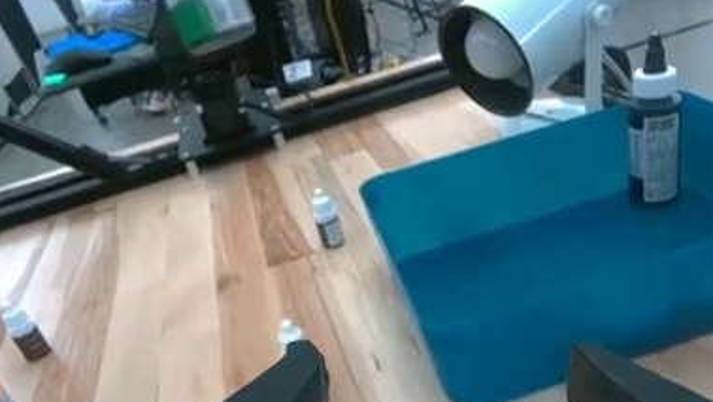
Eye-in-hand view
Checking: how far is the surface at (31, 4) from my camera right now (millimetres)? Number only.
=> 5010
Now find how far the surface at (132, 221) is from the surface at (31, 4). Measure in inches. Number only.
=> 202
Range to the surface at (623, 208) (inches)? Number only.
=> 18
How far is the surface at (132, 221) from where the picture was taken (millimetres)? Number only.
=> 660
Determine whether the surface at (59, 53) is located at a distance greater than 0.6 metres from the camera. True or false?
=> True
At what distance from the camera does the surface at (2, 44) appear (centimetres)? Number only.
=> 499
